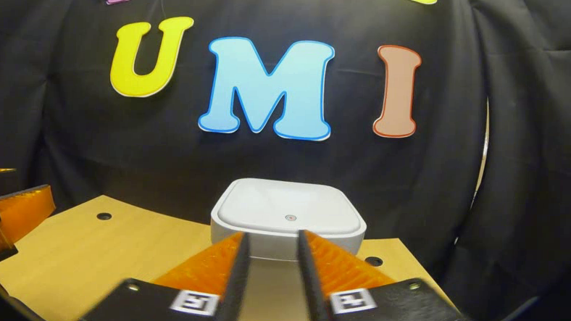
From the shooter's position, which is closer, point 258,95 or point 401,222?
point 258,95

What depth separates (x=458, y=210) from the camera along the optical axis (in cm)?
62.6

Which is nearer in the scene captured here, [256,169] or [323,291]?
[323,291]

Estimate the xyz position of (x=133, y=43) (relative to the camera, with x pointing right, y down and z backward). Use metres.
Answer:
(-0.499, -0.419, -0.539)

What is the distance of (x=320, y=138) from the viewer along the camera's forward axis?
1.908ft

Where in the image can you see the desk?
(82,258)

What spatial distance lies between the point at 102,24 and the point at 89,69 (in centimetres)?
21.3

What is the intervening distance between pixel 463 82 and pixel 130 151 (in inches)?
44.32

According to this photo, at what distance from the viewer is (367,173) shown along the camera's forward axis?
25.35 inches

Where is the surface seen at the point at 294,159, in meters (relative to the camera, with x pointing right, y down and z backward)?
(0.024, -0.004, -0.618)

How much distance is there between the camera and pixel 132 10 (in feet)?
1.70

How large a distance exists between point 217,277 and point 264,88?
1.773ft

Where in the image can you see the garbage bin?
[270, 294]

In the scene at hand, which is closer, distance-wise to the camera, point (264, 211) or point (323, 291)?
point (323, 291)

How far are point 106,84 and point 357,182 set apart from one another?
2.949ft

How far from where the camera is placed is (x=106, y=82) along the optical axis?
56.5cm

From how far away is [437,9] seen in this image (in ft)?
1.65

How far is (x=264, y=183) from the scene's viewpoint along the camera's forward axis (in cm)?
40.9

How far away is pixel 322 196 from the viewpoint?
371mm
